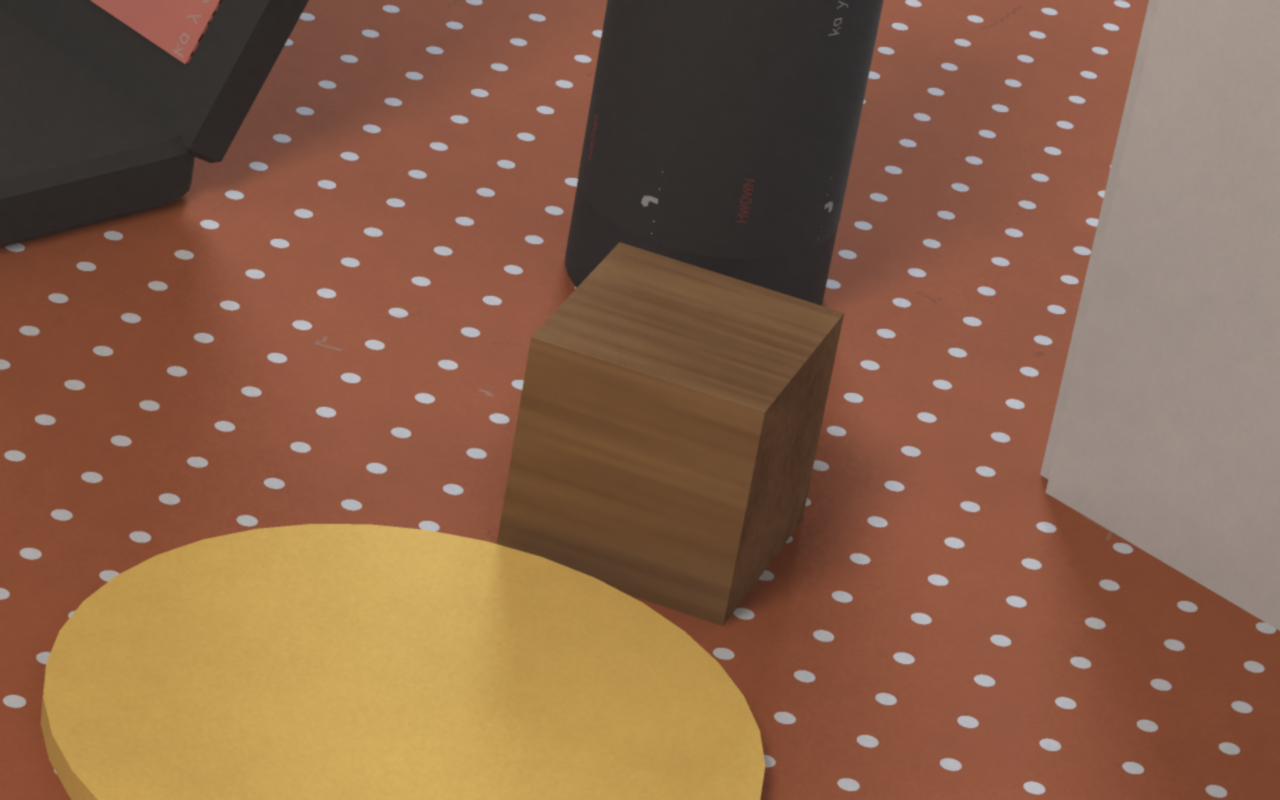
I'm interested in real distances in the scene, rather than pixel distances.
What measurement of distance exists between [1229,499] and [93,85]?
0.648 ft

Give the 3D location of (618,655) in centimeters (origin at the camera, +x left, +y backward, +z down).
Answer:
(0.3, -64.5, 3.5)

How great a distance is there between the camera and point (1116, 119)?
0.835m

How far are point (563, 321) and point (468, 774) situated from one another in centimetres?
7.7

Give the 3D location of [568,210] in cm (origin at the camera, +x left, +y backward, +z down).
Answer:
(1.2, -77.0, -3.1)

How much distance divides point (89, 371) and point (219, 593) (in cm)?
6.8

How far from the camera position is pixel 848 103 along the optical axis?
72.8 cm

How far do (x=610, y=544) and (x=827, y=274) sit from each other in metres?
0.101

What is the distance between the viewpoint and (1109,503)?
2.309 ft

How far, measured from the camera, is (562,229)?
2.504 feet

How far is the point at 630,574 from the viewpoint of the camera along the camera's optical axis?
0.666 meters

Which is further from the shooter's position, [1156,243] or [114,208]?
[114,208]

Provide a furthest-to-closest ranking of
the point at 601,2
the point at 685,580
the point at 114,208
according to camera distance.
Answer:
the point at 601,2, the point at 114,208, the point at 685,580

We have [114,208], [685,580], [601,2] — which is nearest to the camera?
[685,580]

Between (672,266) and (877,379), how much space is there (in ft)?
0.215

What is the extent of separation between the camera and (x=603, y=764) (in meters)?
0.621

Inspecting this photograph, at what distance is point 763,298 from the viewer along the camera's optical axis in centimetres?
67.7

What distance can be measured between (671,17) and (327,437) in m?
0.084

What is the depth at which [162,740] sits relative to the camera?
610 mm

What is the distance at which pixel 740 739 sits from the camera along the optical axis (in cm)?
63.2

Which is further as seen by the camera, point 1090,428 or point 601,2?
point 601,2

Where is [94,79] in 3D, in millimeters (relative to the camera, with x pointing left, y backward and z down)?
(88, -757, -52)
